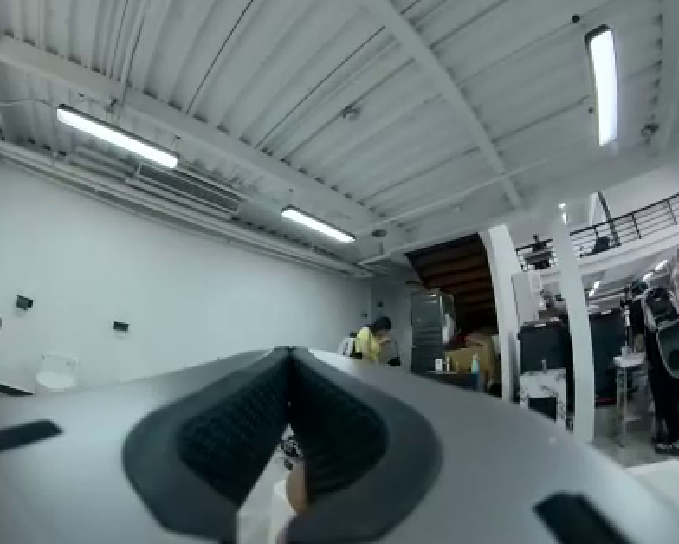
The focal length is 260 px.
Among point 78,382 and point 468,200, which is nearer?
point 78,382

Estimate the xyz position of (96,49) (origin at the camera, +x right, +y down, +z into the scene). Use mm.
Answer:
(-1779, -1602, 957)

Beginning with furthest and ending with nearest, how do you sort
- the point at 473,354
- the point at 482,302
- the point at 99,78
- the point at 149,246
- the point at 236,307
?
the point at 482,302, the point at 236,307, the point at 473,354, the point at 149,246, the point at 99,78

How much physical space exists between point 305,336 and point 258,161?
123.12 inches

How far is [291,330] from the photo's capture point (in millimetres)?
4310

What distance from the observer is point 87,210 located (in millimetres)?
2214

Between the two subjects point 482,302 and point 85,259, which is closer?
point 85,259

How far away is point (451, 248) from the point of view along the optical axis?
4.352 m

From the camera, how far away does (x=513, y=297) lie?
13.306 ft

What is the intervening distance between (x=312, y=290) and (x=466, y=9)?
4387mm

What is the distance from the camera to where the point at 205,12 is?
3.154 ft

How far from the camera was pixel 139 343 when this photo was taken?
2580mm

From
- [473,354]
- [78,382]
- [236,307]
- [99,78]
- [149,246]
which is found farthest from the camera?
[236,307]

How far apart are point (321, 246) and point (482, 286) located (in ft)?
9.812

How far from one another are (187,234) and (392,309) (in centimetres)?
460.9

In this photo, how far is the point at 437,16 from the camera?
43.99 inches

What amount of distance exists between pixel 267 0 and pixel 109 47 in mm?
1278

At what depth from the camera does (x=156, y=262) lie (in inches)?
111.92

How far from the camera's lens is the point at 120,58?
1.094m

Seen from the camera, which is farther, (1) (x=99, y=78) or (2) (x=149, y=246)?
(2) (x=149, y=246)

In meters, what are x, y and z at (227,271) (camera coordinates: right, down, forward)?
(-1.617, 0.024, 3.593)

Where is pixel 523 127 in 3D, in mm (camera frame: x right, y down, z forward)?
(1798, -1251, 2015)

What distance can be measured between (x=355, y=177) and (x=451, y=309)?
2.664m
